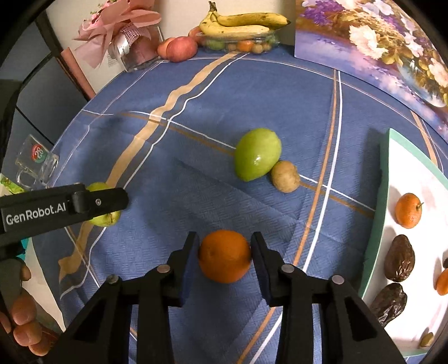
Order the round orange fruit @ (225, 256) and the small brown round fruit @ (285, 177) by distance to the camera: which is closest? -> It looks like the round orange fruit is nearer.
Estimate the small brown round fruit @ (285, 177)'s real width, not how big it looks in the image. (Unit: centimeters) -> Maybe 2.6 centimeters.
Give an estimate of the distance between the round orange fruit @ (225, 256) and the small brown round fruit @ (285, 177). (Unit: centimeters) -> 7.6 centimeters or so.
